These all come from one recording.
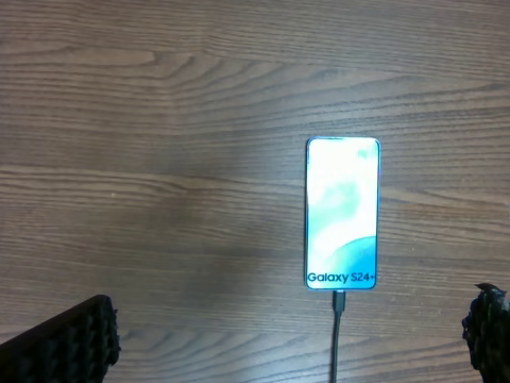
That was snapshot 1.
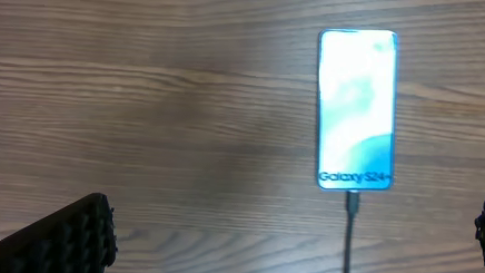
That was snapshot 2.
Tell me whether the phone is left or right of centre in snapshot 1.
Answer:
right
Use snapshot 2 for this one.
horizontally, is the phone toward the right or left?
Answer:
right
